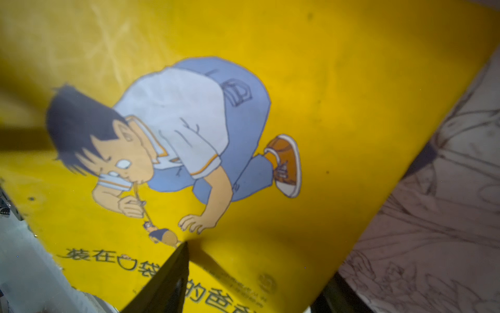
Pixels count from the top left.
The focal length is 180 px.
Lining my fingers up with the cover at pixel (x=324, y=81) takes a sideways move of 2.3 centimeters to the right.
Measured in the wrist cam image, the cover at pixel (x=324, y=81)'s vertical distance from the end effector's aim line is 8.2 centimeters up.
